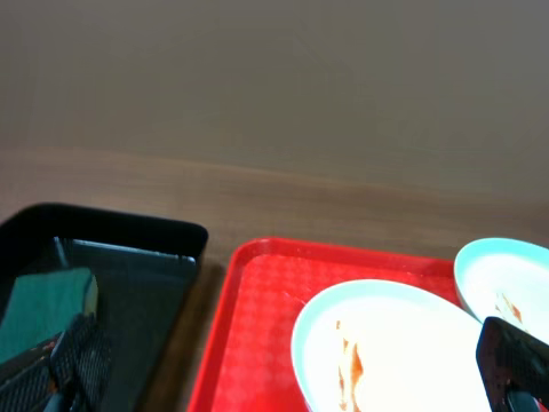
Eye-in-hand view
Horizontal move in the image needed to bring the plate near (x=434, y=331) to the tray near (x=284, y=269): left.
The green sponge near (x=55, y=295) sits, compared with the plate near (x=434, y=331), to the left in the photo.
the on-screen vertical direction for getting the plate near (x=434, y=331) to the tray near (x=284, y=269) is up
